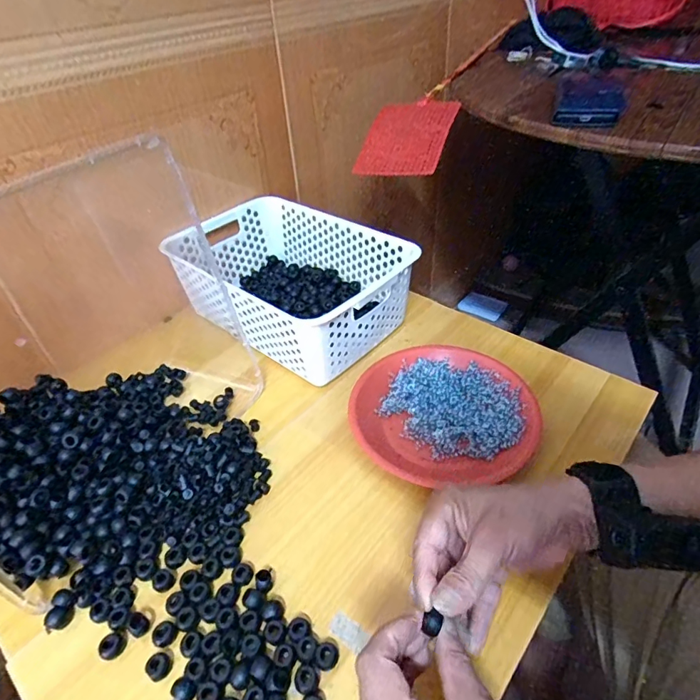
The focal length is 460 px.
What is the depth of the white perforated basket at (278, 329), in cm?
63.3
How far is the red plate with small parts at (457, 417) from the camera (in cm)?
50.4
